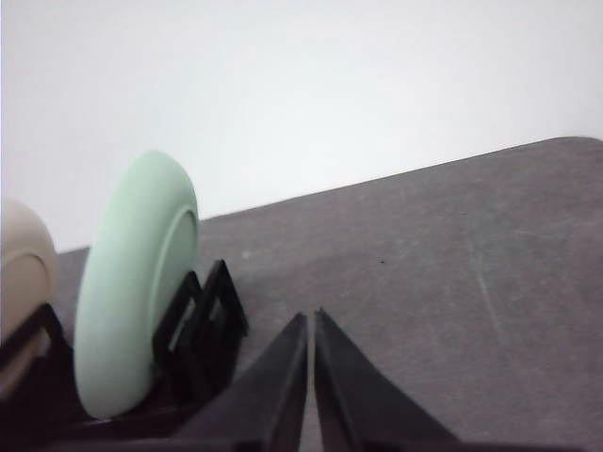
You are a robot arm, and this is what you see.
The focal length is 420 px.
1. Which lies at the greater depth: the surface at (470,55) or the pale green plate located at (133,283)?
the surface at (470,55)
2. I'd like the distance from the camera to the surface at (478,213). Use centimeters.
around 52.3 centimeters
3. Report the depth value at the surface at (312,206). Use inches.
around 26.9 inches
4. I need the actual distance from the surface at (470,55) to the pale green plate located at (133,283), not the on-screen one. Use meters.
around 0.601 meters
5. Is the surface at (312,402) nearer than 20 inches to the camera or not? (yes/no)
yes
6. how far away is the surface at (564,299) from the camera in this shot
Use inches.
around 13.6 inches
